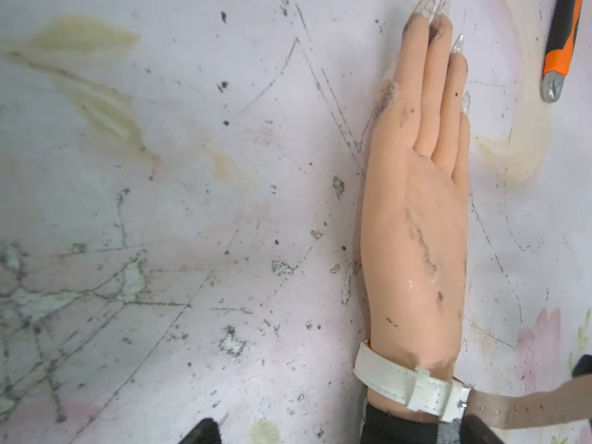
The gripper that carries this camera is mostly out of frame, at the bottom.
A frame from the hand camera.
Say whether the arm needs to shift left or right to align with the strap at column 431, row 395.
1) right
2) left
1
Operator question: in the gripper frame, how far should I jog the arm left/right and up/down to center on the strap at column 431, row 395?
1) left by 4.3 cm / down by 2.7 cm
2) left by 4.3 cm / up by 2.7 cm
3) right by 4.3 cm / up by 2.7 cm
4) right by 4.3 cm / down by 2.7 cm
4
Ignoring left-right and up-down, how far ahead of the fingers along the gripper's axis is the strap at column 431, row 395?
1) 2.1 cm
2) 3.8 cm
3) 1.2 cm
2
